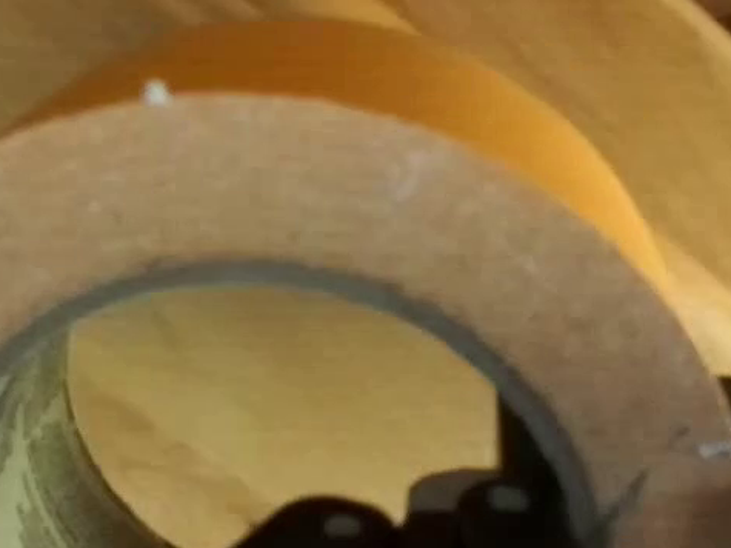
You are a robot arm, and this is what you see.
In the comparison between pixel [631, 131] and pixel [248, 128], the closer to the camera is pixel [248, 128].
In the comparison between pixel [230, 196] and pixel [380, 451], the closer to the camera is pixel [230, 196].
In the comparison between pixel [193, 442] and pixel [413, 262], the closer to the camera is pixel [413, 262].
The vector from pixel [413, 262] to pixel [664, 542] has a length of 0.048 m.
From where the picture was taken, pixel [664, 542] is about 0.136 m away.
